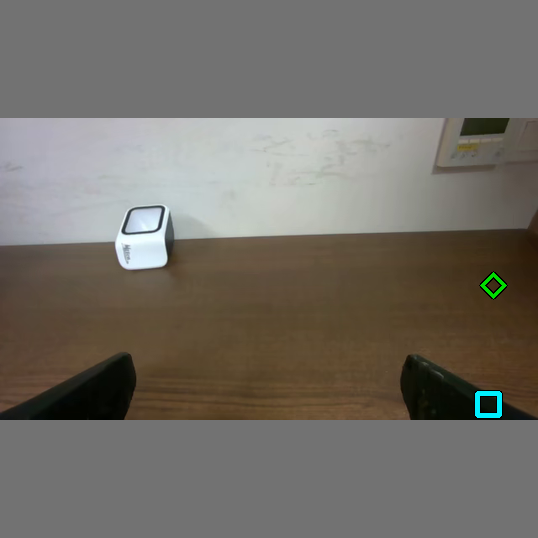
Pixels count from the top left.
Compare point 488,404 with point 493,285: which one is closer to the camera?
Point 488,404, I think.

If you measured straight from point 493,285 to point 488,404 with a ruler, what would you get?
About 480 millimeters, straight-line.

